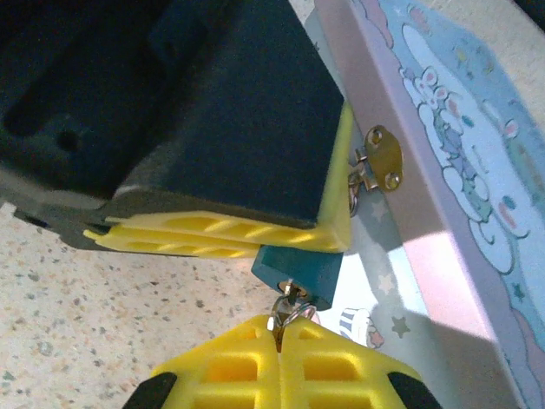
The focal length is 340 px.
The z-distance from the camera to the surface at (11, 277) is 0.14 m.
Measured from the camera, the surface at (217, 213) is 0.06 m away.
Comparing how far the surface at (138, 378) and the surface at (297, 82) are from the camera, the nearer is the surface at (297, 82).
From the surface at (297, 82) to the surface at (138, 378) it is 0.13 m.
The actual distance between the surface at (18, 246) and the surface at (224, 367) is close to 0.13 m.
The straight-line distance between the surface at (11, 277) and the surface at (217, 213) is 0.13 m.
